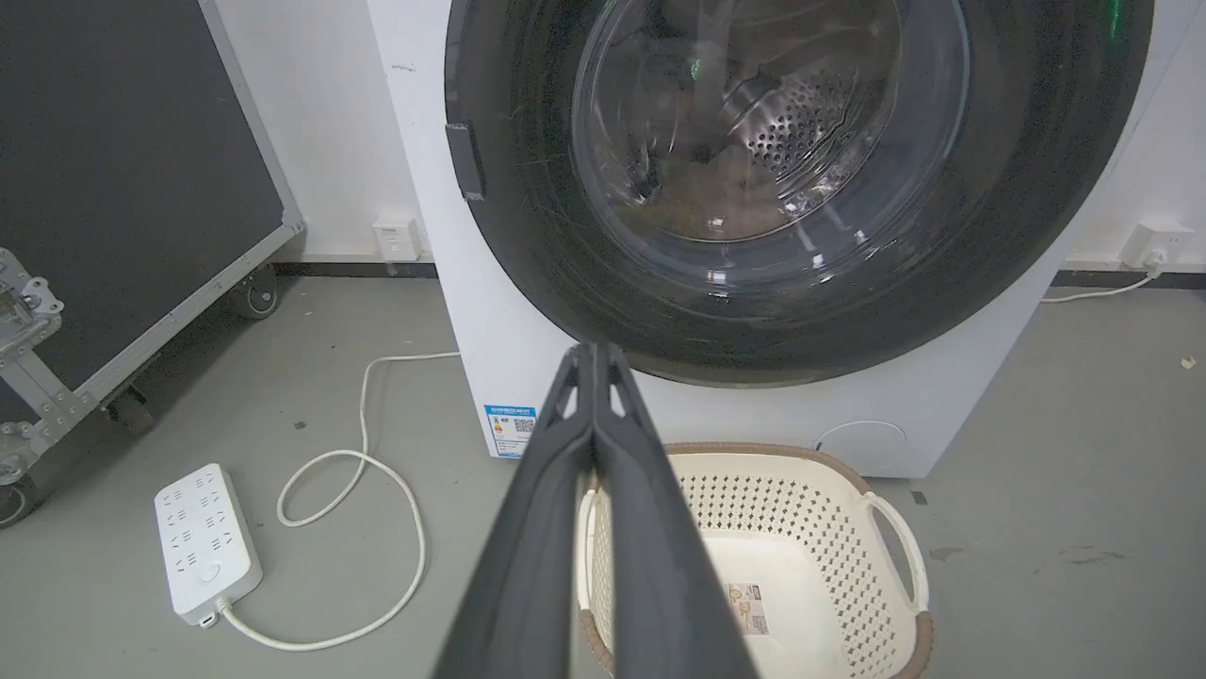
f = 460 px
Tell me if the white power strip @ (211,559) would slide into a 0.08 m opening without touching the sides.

nope

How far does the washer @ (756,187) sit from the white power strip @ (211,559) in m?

0.803

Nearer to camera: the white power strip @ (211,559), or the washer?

washer

